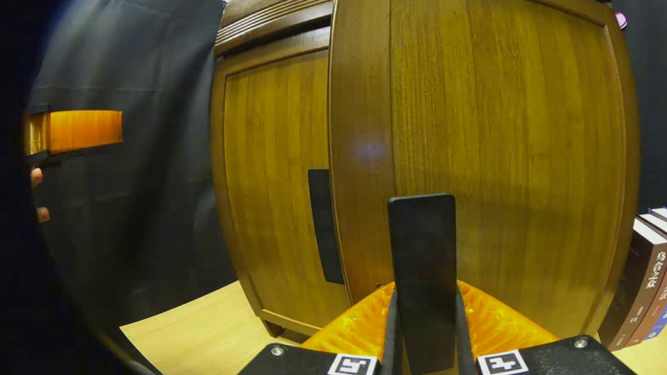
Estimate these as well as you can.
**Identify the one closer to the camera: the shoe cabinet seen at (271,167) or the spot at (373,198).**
spot at (373,198)

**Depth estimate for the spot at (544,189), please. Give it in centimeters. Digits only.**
17.0

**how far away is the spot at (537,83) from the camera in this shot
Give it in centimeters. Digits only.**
15.1

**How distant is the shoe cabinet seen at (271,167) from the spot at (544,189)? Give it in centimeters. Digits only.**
32.0

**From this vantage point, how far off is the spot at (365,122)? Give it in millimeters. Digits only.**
155

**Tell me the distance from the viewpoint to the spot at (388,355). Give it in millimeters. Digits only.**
82

